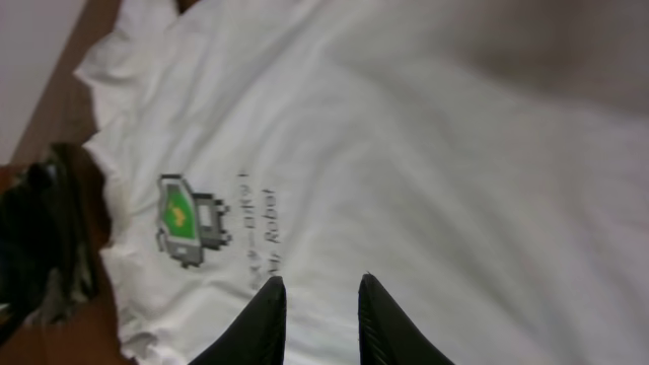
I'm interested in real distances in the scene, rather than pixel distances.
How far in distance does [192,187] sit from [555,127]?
1.065ft

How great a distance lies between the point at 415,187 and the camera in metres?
0.21

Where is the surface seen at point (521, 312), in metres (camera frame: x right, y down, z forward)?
(0.111, 0.073, 0.181)

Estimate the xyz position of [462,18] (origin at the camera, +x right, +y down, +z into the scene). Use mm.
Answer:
(79, -90, 182)

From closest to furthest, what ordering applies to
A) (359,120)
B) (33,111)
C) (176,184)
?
(359,120) < (176,184) < (33,111)

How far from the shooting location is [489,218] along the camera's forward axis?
0.609 feet

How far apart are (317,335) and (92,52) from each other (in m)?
0.49

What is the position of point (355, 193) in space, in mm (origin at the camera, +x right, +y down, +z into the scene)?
(24, 9, 236)

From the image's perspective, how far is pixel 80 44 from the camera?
491 mm

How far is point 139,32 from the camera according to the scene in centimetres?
38.7

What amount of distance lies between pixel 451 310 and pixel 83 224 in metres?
0.62

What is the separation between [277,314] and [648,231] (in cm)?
17.3

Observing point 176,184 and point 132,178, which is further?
point 132,178

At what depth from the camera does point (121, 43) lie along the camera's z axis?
415mm

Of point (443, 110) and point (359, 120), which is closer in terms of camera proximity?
point (443, 110)

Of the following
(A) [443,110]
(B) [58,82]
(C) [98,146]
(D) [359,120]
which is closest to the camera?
(A) [443,110]

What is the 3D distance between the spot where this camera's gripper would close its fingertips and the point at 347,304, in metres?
0.17

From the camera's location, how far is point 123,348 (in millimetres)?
525

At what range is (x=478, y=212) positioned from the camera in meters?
0.19

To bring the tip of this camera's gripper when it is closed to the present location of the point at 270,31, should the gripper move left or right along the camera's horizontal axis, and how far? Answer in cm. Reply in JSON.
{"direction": "left", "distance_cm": 4.1}

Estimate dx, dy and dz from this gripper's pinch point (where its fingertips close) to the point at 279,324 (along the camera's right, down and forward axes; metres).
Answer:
(-0.010, 0.001, -0.014)

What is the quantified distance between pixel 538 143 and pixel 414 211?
0.257 ft

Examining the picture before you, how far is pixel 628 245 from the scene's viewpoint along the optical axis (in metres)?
0.15

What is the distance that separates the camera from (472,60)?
182 mm

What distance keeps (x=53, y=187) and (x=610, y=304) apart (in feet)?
2.44

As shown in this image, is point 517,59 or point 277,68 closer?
point 517,59

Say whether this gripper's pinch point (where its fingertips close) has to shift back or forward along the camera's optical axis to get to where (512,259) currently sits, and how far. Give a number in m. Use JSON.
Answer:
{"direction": "forward", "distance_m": 0.086}
